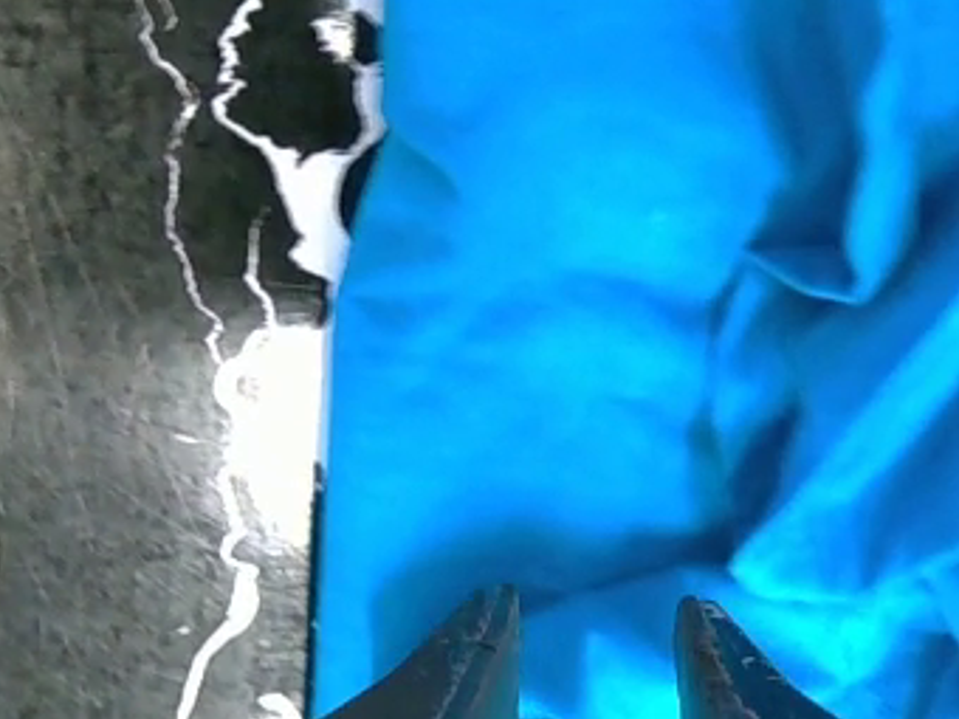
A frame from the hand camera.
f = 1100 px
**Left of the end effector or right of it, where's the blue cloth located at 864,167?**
right

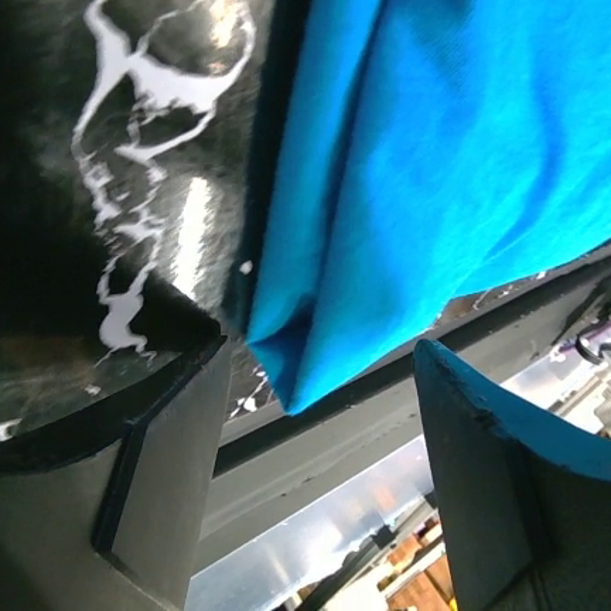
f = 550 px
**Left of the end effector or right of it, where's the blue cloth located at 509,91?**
right

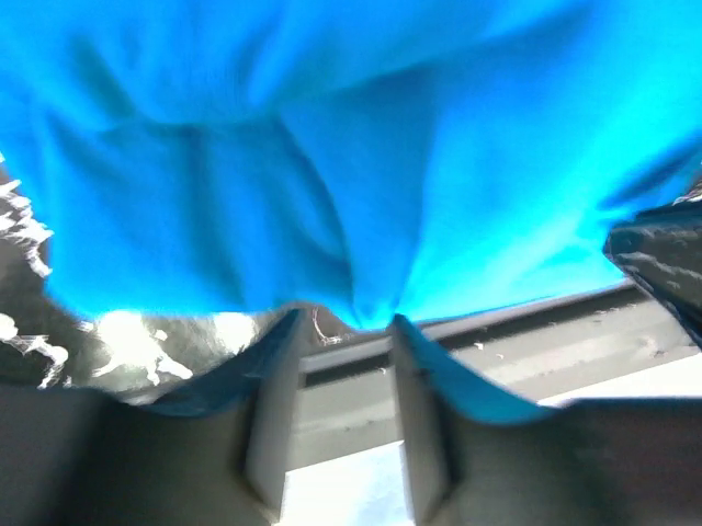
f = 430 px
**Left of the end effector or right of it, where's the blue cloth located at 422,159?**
right

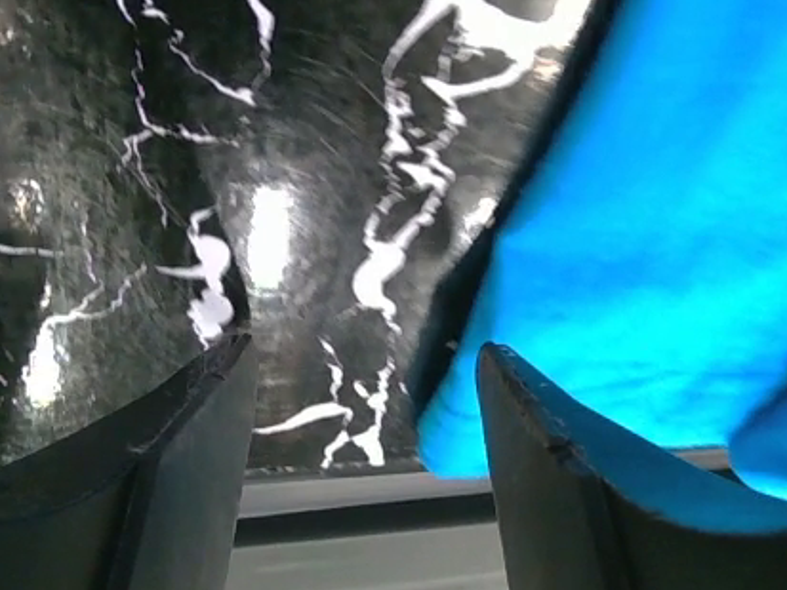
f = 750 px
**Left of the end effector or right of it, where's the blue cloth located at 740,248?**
right

